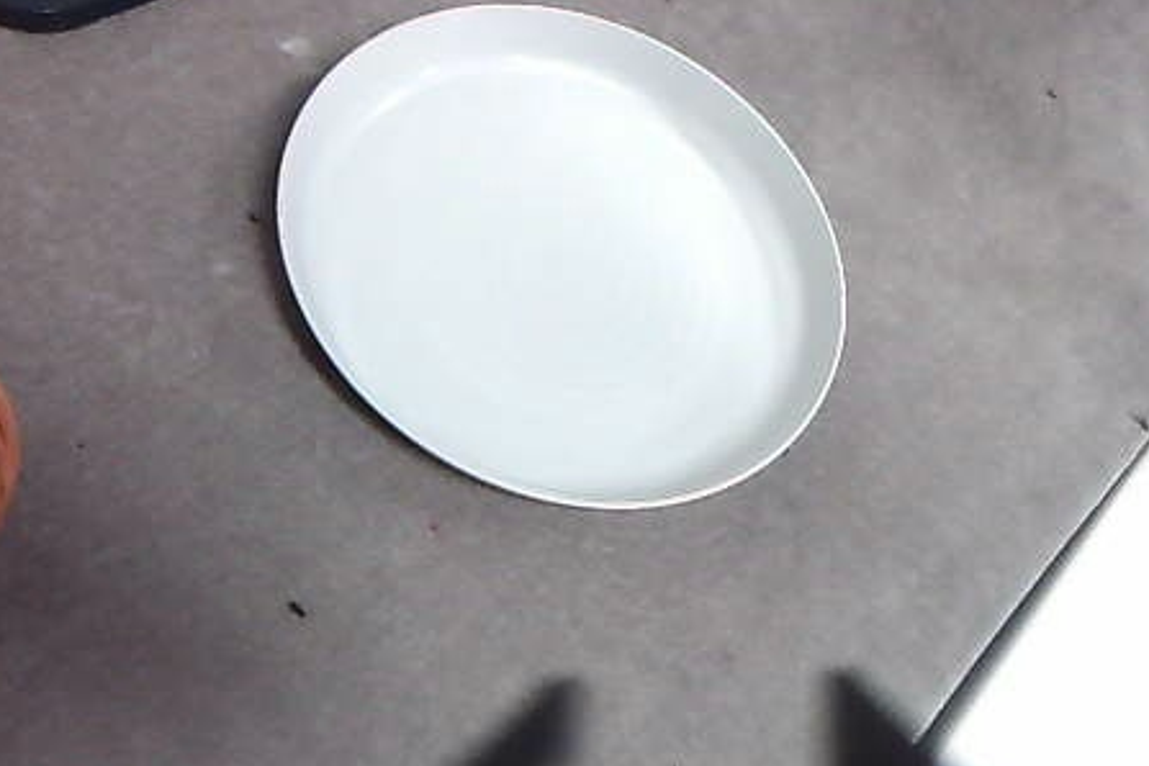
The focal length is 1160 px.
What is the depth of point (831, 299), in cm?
40.6
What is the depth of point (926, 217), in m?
0.464
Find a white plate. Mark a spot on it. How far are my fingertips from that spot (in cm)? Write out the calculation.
Where the fingertips would meet: pixel (715, 705), depth ≈ 12.3 cm
White plate: pixel (559, 250), depth ≈ 38.6 cm
Forward = object depth - fingertip depth = 38.6 - 12.3 = 26.3 cm
Right of the fingertips ≈ -5.0 cm
Down from the fingertips ≈ -8.8 cm
Distance = √(forward² + right² + down²) = √(26.3² + (-5.0)² + (-8.8)²) = 28.2 cm
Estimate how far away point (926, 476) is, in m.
0.409
